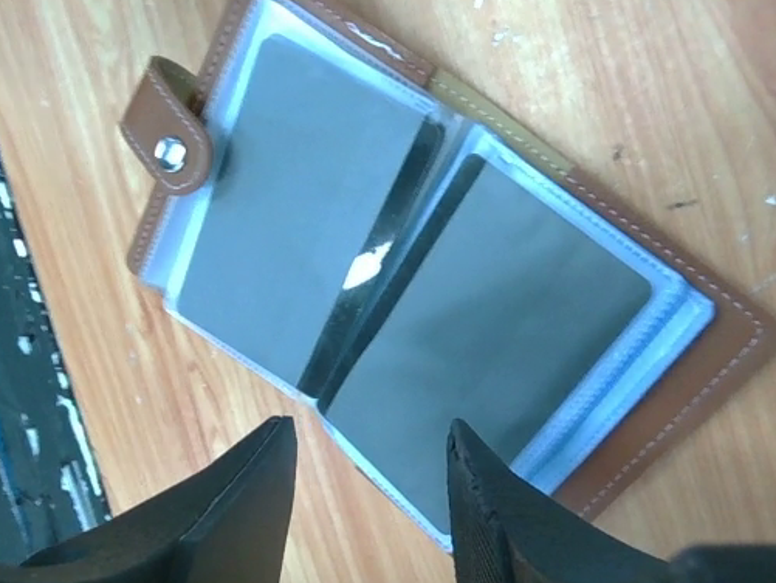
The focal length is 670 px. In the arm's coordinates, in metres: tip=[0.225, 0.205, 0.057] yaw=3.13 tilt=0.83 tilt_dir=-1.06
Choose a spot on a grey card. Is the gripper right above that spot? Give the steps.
Grey card: pixel (519, 303)
Going straight down, the gripper lands at: (425, 402)
Gap right in the image ≈ 0.026 m
Gap up in the image ≈ 0.028 m
Image right, in the arm's axes = (cos(yaw), sin(yaw)) = (cos(3.13), sin(3.13)) = (-1.000, 0.012)
Image up, in the arm's axes = (-sin(yaw), cos(yaw)) = (-0.012, -1.000)
Move = gap right × image right + gap up × image up = 0.026 × (-1.000, 0.012) + 0.028 × (-0.012, -1.000) = (-0.026, -0.028) m
New position = tip + move = (0.225, 0.205) + (-0.026, -0.028) = (0.199, 0.177) m
Distance to move = √((-0.026)² + (-0.028)²) = 0.038 m
Lined up (within 0.02 m)? 0.038 ≥ 0.02, so no
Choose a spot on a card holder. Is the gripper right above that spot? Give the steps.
Card holder: pixel (381, 244)
Going straight down, the gripper lands at: (425, 402)
Gap right in the image ≈ -0.011 m
Gap up in the image ≈ 0.041 m
Image right, in the arm's axes = (cos(yaw), sin(yaw)) = (cos(3.13), sin(3.13)) = (-1.000, 0.012)
Image up, in the arm's axes = (-sin(yaw), cos(yaw)) = (-0.012, -1.000)
Move = gap right × image right + gap up × image up = -0.011 × (-1.000, 0.012) + 0.041 × (-0.012, -1.000) = (0.011, -0.041) m
New position = tip + move = (0.225, 0.205) + (0.011, -0.041) = (0.236, 0.164) m
Distance to move = √(0.011² + (-0.041)²) = 0.042 m
Lined up (within 0.02 m)? 0.042 ≥ 0.02, so no
